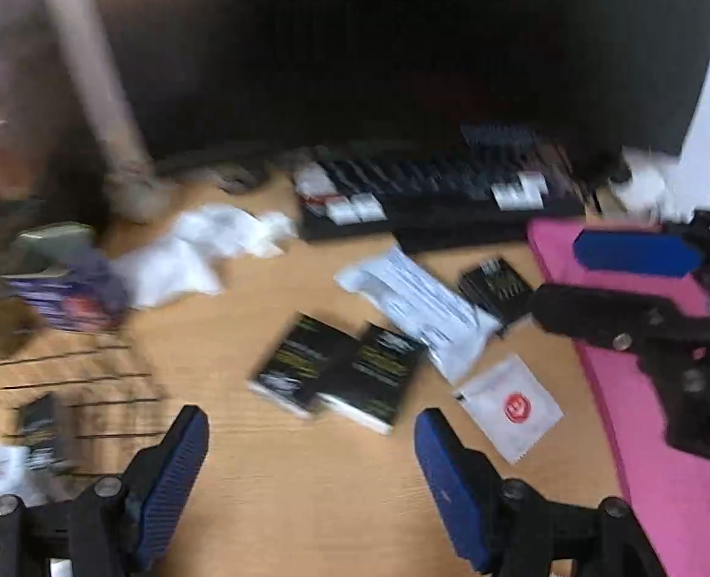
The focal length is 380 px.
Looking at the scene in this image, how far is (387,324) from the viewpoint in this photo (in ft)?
0.88

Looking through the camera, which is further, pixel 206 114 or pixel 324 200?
pixel 324 200

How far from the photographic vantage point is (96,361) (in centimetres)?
24.3

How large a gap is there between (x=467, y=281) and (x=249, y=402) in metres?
0.18

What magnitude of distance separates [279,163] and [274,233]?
0.13 meters

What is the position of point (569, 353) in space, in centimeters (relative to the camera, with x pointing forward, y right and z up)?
(25.0, 16.4, -4.5)

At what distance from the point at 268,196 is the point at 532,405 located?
0.993 feet

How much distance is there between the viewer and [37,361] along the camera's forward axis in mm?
240

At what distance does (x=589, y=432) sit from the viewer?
210 mm

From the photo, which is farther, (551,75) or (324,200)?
(324,200)

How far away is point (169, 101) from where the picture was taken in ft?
0.66

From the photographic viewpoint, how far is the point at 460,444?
0.302ft

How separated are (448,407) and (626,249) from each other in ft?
0.48

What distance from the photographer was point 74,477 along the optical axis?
178mm

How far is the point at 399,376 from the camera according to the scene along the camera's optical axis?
8.65 inches

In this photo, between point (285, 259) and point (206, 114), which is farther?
point (285, 259)

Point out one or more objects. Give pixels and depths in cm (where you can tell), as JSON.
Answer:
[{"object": "black keyboard", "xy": [436, 190], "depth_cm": 33.2}, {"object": "wooden desk", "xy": [314, 540], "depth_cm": 17.4}, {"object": "long white packet", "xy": [421, 310], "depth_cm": 25.2}, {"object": "red logo", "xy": [510, 408], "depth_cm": 22.2}, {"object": "dark monitor", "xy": [406, 18], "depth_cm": 18.8}, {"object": "pink mat", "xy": [646, 468]}]

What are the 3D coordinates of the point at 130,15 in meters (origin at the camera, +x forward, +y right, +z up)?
(0.149, -0.123, 0.165)
